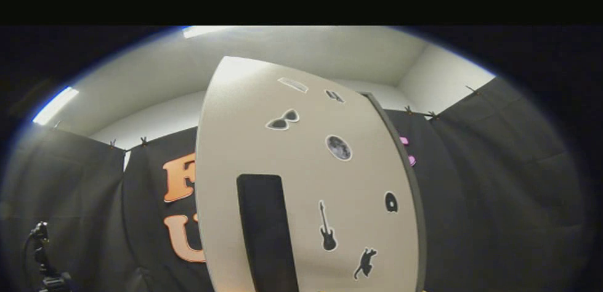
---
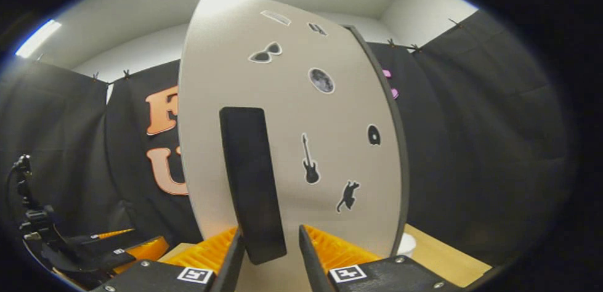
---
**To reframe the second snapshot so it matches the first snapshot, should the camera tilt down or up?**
Up.

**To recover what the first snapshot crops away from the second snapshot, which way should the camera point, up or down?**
Down.

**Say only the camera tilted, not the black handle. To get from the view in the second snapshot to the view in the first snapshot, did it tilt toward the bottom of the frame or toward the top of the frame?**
Toward the top of the frame.

